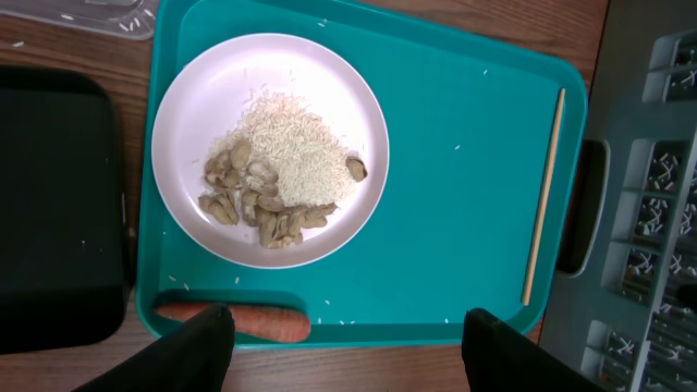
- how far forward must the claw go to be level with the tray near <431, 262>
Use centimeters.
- Something like 22.4 centimetres.
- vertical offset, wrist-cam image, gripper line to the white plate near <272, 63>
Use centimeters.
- Nudge it 4.4 centimetres up.
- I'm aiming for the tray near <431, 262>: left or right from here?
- Right!
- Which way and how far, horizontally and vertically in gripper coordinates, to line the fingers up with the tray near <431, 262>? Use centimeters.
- Shift 8.4 centimetres right and 14.7 centimetres down.
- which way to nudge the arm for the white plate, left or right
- Pretty sure it's left.
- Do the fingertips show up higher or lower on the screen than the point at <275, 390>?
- In the 2D image, the fingertips appear higher than the point at <275, 390>.
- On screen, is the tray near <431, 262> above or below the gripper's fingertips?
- In the picture, the tray near <431, 262> is above the gripper's fingertips.
